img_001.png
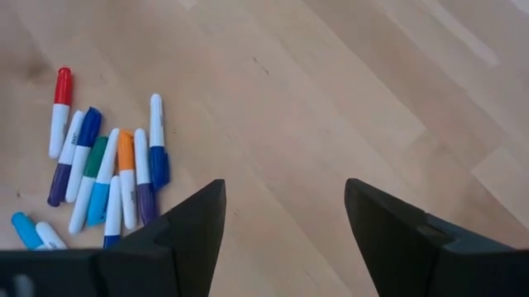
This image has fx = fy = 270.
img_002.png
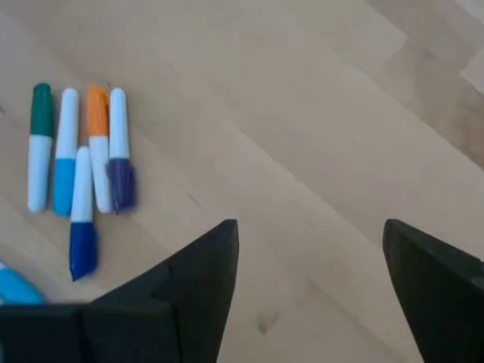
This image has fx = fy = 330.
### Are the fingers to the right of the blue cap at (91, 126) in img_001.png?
yes

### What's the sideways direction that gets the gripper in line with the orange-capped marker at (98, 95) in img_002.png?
left

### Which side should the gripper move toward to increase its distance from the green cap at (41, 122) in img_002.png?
right

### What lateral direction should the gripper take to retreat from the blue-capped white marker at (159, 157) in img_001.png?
right

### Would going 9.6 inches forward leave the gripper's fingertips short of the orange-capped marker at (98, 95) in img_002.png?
no

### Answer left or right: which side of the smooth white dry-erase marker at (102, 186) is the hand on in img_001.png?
right

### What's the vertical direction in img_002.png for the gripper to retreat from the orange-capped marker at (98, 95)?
down

